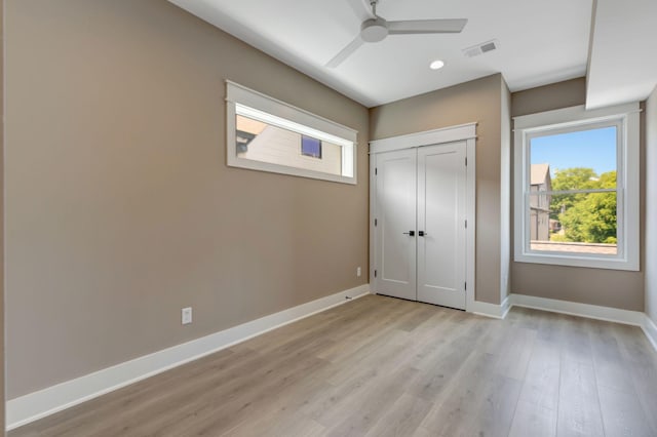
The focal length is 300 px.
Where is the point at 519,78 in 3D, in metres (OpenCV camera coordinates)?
(2.33, -1.70, 3.64)

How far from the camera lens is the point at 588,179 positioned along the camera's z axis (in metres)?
3.64

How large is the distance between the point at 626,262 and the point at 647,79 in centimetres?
191

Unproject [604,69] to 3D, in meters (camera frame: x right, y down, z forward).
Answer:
(2.41, -1.30, 2.61)

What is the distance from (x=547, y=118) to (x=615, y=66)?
49.8 inches

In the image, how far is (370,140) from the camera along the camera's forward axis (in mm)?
4672

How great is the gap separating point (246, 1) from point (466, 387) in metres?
3.34

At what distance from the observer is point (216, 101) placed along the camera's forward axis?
269 cm

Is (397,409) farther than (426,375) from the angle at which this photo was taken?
No

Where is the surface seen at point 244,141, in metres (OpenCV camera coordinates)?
(-0.84, -0.78, 3.02)

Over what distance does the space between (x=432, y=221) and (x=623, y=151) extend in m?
2.21

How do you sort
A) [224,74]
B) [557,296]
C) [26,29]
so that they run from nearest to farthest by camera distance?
1. [26,29]
2. [224,74]
3. [557,296]

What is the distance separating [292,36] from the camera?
2838 millimetres

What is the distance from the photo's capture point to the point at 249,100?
293 cm

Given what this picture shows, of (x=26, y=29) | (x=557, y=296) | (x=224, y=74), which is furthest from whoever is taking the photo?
(x=557, y=296)

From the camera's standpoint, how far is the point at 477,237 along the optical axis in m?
3.70

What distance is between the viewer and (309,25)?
2.67m

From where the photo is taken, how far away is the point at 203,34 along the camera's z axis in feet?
8.52

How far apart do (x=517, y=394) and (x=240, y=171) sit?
2809 mm

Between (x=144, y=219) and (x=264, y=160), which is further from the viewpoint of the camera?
(x=264, y=160)

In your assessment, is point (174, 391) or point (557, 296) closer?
point (174, 391)

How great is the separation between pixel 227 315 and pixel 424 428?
184 cm

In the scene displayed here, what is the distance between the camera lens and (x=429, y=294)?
13.4 ft
